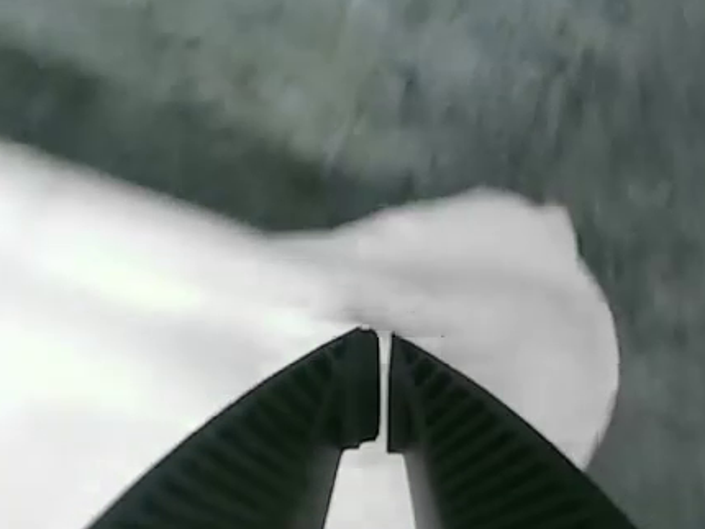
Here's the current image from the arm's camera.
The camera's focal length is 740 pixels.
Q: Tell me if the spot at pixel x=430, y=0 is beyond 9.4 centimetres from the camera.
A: yes
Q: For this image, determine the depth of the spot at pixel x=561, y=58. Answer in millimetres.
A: approx. 122 millimetres
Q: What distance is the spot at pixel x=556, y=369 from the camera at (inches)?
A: approx. 5.3 inches
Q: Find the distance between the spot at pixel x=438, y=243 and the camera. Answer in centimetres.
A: approx. 13.1 centimetres
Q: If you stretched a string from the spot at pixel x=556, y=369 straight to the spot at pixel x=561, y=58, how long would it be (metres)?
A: approx. 0.057 metres
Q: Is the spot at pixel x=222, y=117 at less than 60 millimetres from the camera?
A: no
